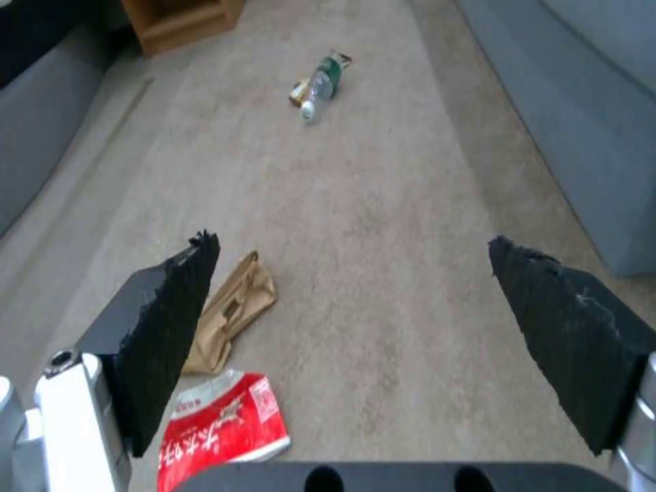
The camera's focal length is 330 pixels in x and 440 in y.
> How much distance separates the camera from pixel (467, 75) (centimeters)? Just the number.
75.7
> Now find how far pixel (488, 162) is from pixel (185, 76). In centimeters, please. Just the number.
104.9
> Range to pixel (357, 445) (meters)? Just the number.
0.386
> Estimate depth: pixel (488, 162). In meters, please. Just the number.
0.588
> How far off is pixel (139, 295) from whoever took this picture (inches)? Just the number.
3.1
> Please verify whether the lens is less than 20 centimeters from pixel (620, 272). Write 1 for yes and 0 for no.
0
